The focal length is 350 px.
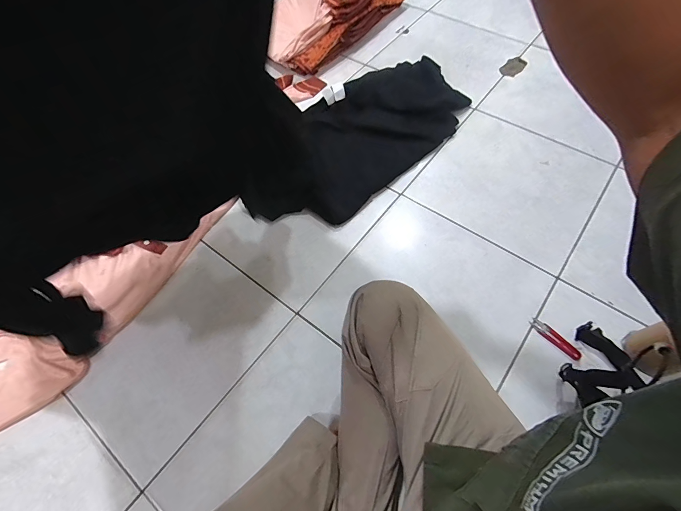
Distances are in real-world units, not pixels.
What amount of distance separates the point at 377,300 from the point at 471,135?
702mm

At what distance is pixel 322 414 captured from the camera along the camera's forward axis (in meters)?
0.637

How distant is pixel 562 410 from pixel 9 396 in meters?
1.044

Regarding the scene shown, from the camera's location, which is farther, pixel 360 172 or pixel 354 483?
pixel 360 172

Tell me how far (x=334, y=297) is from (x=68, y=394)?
1.815 feet

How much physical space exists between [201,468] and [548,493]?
58.4cm

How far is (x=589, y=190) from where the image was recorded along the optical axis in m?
0.815

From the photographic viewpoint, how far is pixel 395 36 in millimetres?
1244

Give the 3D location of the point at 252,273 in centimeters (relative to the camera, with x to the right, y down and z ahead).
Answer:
(-20.1, 4.0, 79.0)

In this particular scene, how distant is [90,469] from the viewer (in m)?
0.622

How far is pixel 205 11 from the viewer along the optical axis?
56.5 cm

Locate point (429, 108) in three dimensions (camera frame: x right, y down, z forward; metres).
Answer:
(0.262, -0.432, 1.012)

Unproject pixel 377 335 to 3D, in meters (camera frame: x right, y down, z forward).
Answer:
(0.052, 0.114, 0.494)

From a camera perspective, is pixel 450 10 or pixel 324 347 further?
pixel 450 10

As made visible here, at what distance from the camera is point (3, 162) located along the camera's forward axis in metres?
0.459

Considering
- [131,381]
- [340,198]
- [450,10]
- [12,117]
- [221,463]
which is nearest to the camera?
[12,117]

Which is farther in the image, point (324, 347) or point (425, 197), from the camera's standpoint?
point (425, 197)

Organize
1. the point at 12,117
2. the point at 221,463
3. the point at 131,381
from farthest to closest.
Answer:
the point at 131,381 → the point at 221,463 → the point at 12,117

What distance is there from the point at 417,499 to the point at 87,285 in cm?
77.5

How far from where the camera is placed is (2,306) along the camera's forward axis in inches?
17.53

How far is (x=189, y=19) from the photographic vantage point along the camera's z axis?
554mm

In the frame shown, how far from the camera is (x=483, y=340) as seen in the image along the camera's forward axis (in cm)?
70.9

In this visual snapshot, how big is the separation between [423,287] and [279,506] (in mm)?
476
